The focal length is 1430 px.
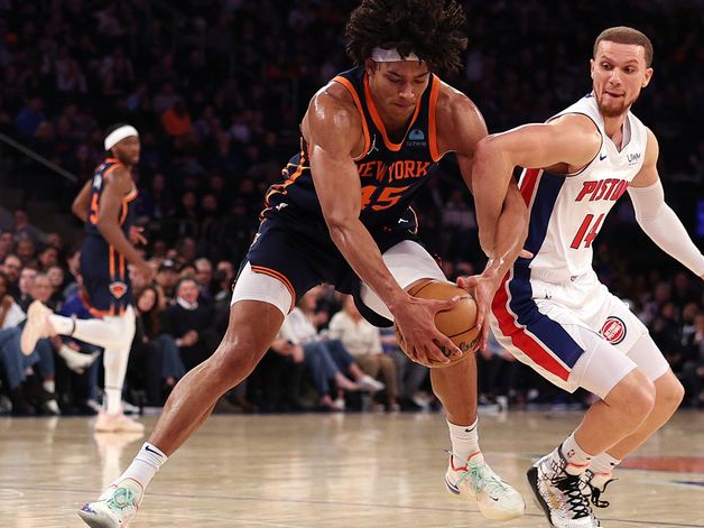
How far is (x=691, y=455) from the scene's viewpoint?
972 centimetres

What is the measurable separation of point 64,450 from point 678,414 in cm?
881

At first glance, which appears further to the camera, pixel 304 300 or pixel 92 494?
pixel 304 300

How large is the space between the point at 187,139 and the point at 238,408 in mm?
4905

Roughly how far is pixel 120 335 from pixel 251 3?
469 inches

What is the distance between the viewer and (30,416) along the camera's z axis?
12.8 metres

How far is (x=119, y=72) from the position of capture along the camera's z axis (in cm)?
1876

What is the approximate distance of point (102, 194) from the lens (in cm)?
1041

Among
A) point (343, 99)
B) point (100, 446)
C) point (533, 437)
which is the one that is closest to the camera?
point (343, 99)

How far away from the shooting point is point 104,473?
7.64m

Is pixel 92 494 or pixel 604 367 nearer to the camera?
pixel 604 367

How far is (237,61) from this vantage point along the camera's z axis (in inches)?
824

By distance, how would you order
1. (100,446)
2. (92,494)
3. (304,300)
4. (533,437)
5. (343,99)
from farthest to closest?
(304,300) > (533,437) > (100,446) > (92,494) > (343,99)

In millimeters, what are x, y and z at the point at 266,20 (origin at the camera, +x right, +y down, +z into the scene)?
(-1304, -3699, 21774)

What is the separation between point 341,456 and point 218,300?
5513mm

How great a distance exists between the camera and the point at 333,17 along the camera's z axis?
73.1 feet

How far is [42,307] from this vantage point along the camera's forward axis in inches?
427

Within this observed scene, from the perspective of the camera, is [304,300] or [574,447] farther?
[304,300]

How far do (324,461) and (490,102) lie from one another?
564 inches

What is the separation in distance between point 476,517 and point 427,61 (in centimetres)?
215

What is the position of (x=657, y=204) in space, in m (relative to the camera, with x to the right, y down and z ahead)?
(1.29, -0.25, 6.04)

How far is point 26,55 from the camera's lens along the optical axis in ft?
58.7

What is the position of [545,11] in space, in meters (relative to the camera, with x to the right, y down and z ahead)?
(3.41, -4.44, 25.15)
